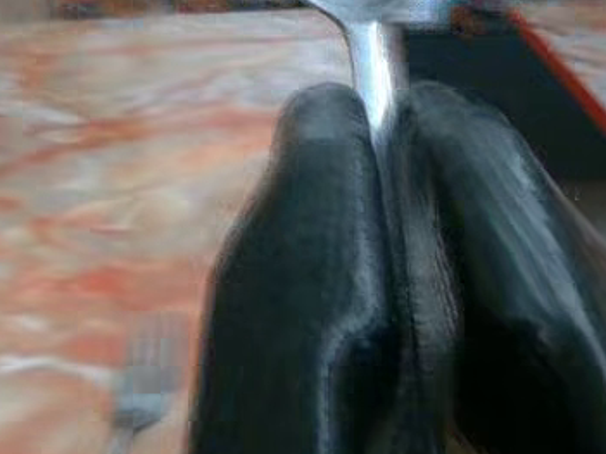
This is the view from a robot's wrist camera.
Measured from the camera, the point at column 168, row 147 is 53 centimeters away.
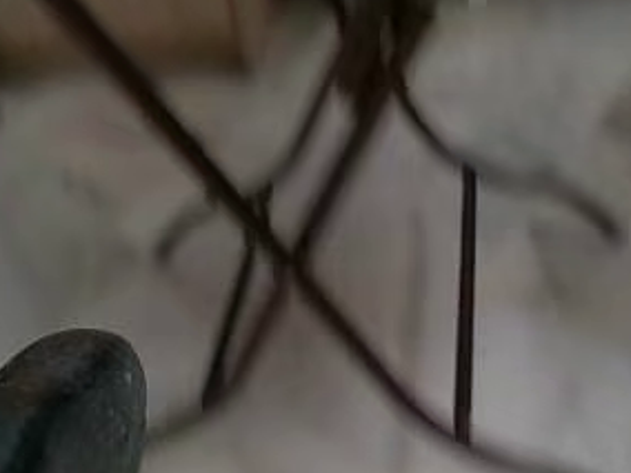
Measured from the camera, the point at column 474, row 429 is 101 centimeters away.
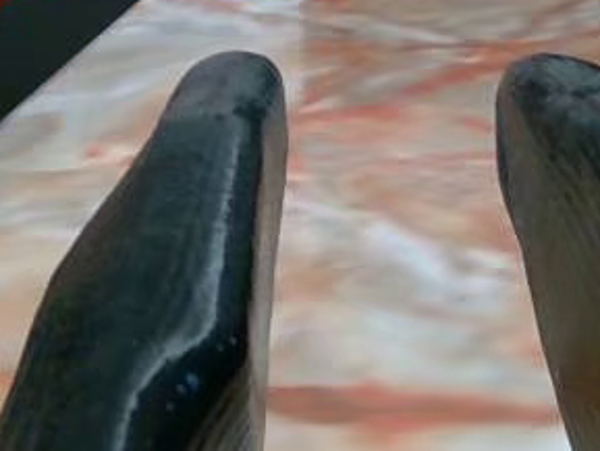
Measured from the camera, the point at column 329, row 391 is 26 centimeters away.
